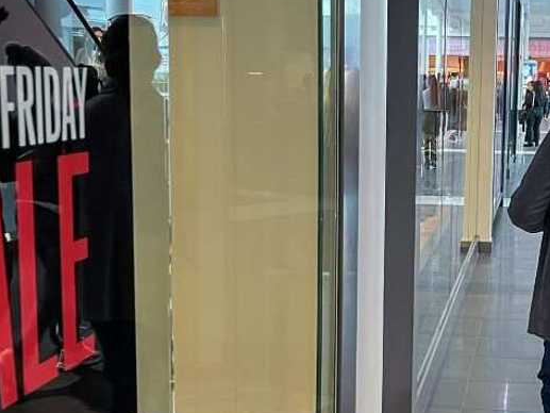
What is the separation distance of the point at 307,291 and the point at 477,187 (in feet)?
24.8

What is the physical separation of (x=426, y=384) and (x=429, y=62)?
163cm

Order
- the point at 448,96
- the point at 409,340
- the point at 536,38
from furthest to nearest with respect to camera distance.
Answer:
the point at 536,38 > the point at 448,96 > the point at 409,340

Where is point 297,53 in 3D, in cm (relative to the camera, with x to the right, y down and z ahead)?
(5, -35, 240)

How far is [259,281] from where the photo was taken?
8.22 ft

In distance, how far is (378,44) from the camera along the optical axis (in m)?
3.12

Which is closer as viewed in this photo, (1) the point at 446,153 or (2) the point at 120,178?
(2) the point at 120,178

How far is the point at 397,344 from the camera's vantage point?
415 centimetres

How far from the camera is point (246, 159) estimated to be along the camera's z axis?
2.49 metres

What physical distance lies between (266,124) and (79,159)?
52.2 inches

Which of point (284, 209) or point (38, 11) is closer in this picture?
point (38, 11)

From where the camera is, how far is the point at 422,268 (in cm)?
494

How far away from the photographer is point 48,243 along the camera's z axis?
1097 mm

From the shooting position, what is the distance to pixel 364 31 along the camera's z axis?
3.02 meters

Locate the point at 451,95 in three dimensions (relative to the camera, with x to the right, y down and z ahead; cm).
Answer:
(118, -75, 690)

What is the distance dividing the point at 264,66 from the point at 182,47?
0.71 ft

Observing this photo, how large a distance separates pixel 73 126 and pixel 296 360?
4.69 feet

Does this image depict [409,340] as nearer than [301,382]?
No

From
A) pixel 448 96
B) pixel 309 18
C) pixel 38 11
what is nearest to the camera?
pixel 38 11

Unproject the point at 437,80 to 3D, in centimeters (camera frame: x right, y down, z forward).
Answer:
(92, -71, 582)

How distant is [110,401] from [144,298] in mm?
148

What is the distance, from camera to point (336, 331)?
245 centimetres

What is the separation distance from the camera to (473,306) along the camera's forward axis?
749 cm
